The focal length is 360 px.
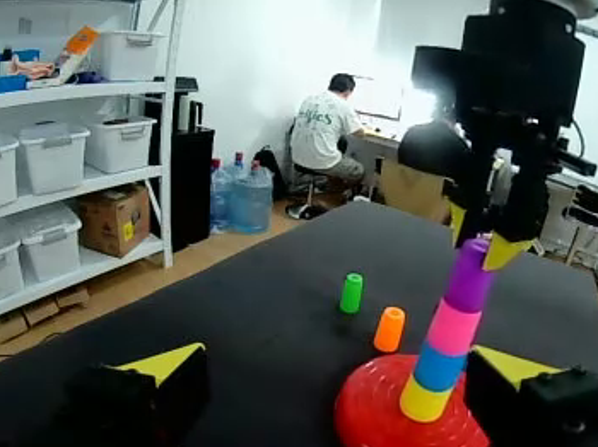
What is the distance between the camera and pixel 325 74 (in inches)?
126.24

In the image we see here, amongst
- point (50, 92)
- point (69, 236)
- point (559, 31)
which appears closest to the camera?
point (559, 31)

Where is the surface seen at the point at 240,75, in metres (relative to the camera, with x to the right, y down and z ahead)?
(-0.437, -1.045, 2.396)

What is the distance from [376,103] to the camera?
3171 mm

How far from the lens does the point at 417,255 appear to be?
725mm

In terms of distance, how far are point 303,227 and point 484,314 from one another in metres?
0.41

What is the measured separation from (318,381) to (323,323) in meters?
0.11

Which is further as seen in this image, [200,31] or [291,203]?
[291,203]

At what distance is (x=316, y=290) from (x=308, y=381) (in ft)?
0.63

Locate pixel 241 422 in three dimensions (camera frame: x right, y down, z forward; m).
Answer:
(-0.060, 0.194, 0.312)

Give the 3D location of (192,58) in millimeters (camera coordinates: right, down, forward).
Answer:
(-689, -1022, 2025)

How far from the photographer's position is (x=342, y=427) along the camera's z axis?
303 millimetres

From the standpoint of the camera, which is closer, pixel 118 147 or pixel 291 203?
pixel 118 147

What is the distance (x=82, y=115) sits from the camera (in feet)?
5.05

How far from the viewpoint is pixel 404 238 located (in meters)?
0.80

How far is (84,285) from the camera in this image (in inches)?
56.16

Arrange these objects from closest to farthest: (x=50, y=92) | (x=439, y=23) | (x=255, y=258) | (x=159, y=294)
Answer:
(x=159, y=294)
(x=255, y=258)
(x=50, y=92)
(x=439, y=23)

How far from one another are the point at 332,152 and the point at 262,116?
69.6 cm

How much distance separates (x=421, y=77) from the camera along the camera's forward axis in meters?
0.18

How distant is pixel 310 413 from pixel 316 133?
2.22m

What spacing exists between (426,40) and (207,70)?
6.615ft

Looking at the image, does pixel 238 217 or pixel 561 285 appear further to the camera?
pixel 238 217

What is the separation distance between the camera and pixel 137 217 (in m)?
1.63
